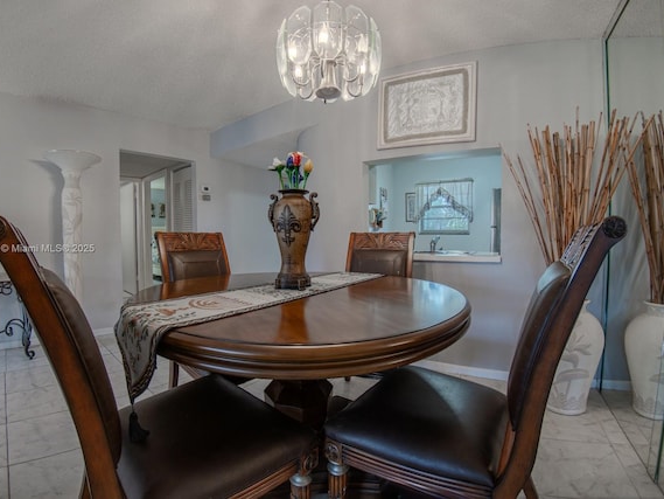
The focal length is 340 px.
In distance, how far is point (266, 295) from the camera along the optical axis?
134 cm

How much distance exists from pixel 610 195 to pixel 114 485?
2655mm

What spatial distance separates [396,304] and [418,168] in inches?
185

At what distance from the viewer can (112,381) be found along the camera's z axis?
2427 millimetres

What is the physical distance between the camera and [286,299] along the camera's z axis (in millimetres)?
1262

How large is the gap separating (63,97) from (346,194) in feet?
9.52

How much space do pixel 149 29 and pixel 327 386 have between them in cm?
249

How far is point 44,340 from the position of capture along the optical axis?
59 centimetres

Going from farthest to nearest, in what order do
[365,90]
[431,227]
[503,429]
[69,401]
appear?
1. [431,227]
2. [365,90]
3. [503,429]
4. [69,401]

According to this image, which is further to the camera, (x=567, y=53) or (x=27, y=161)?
(x=27, y=161)

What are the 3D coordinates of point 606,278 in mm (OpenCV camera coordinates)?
(1855, 199, 2415)

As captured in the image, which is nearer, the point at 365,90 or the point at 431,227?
the point at 365,90

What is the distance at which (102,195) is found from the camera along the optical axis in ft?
11.9

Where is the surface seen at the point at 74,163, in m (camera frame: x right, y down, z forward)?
(-2.37, -0.79, 3.07)

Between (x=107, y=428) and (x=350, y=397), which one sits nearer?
(x=107, y=428)

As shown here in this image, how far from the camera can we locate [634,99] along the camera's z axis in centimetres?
210

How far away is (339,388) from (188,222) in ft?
11.0

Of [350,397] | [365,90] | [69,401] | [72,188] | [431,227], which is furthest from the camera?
[431,227]

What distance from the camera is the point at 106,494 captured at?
2.23 ft

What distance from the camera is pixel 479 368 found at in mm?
2629

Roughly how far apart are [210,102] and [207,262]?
2.13 metres

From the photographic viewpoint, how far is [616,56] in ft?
7.46

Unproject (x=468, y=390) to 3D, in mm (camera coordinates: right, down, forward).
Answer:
(444, 462, 1146)
